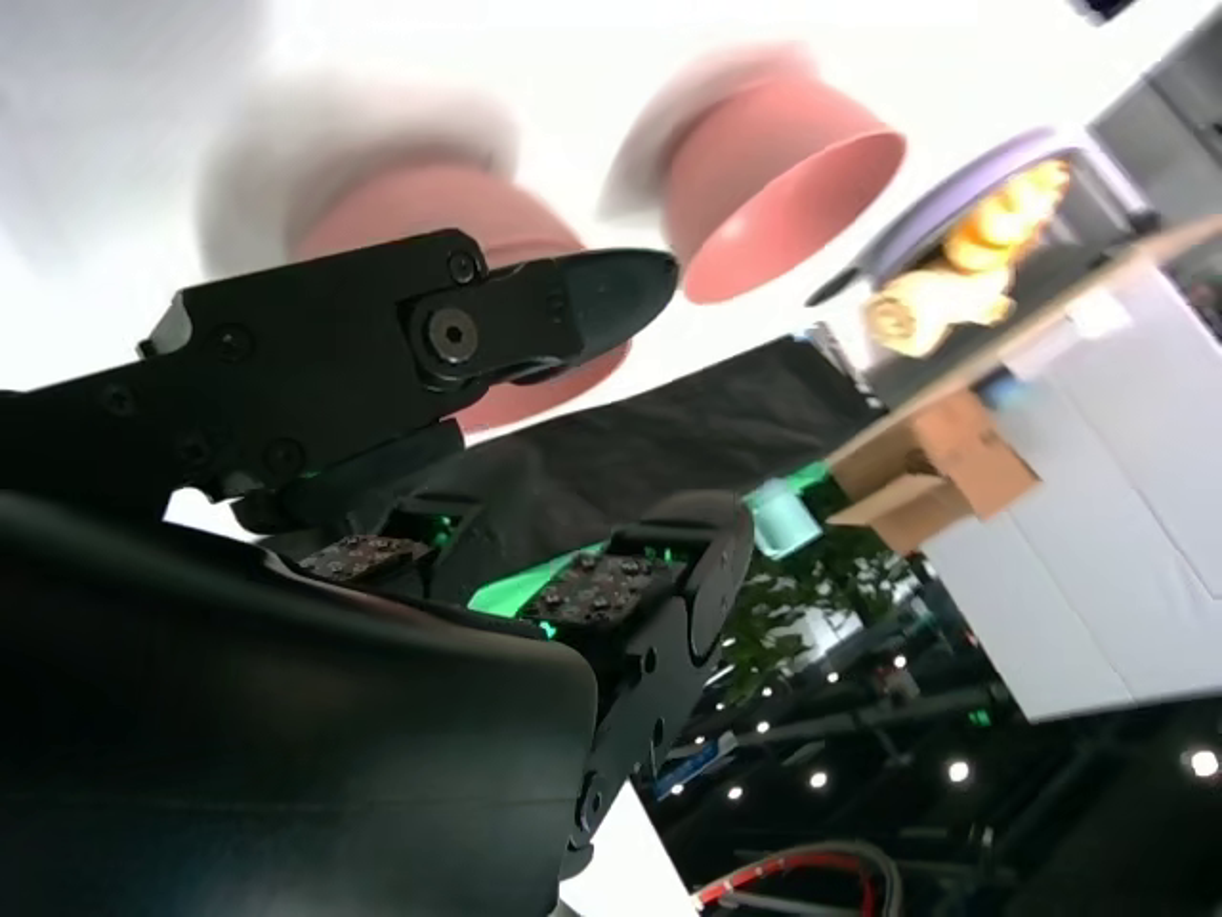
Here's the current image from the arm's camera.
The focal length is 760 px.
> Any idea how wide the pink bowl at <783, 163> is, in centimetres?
9.4 cm.
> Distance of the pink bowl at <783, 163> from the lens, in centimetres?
28.3 cm.
